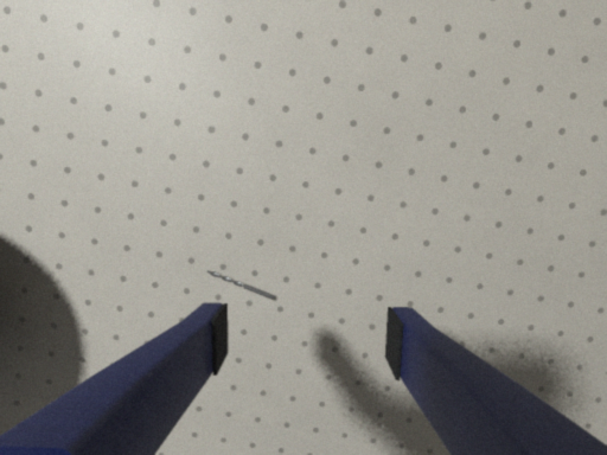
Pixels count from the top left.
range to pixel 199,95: 19.1 centimeters
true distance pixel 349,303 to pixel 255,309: 6.8 centimeters
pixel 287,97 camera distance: 19.1 centimeters
